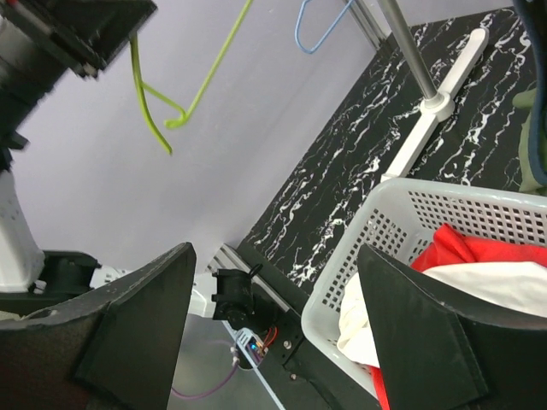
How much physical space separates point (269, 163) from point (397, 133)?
0.35 meters

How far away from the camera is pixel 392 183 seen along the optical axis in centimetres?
49.0

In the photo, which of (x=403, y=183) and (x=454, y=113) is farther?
(x=454, y=113)

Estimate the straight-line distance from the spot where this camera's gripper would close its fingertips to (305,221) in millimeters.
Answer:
595

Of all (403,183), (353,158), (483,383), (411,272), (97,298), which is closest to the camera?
(483,383)

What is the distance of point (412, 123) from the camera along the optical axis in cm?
67.6

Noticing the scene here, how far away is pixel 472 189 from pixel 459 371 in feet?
1.29

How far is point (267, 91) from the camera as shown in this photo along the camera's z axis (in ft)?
2.79

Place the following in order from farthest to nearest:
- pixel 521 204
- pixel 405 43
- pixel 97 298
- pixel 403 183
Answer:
1. pixel 405 43
2. pixel 403 183
3. pixel 521 204
4. pixel 97 298

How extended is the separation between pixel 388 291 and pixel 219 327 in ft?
2.29

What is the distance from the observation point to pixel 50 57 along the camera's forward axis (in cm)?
30.5

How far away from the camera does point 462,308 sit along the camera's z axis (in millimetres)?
76

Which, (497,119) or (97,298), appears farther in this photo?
(497,119)

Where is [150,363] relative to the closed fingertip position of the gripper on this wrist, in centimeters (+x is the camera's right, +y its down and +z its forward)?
(-3.6, 2.7, -5.0)

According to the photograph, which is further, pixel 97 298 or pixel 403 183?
pixel 403 183

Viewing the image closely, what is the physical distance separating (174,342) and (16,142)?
34.0 cm

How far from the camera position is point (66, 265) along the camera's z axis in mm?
492

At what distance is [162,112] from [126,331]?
0.74 meters

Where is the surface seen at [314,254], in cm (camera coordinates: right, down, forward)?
(7.4, 9.1, 67.1)

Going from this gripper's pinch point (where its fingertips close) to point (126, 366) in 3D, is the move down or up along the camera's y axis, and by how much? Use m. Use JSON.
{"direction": "down", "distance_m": 0.021}

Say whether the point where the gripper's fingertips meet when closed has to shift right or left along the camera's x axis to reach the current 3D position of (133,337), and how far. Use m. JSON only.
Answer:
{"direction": "left", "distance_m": 0.036}

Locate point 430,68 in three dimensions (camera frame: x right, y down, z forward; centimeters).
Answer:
(33.6, -30.7, 72.7)

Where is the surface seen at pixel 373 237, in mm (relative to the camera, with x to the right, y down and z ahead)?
(146, 43, 505)

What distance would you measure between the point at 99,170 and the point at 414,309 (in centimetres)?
76.2

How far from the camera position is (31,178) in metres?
0.66

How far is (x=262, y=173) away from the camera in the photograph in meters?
0.91

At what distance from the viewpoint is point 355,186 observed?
0.69m
